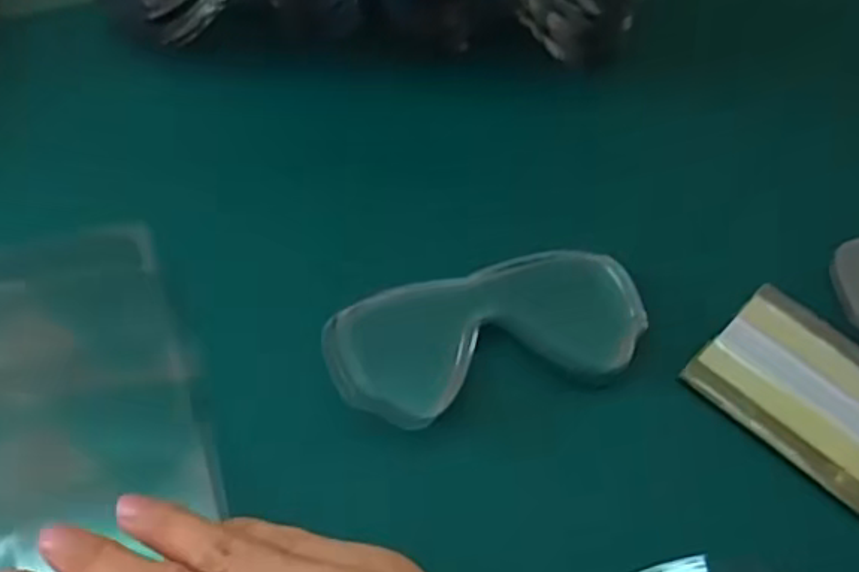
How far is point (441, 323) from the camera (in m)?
0.36
